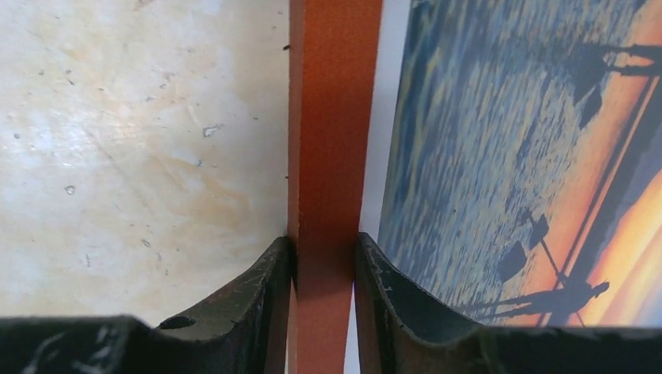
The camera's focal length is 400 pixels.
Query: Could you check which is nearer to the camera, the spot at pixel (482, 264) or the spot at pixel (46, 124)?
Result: spot at pixel (46, 124)
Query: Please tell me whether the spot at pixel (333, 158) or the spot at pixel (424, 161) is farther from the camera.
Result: spot at pixel (424, 161)
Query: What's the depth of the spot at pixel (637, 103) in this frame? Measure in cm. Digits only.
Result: 15.0
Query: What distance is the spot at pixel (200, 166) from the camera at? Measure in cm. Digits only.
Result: 12.6
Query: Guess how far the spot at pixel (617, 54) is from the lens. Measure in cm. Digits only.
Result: 13.8
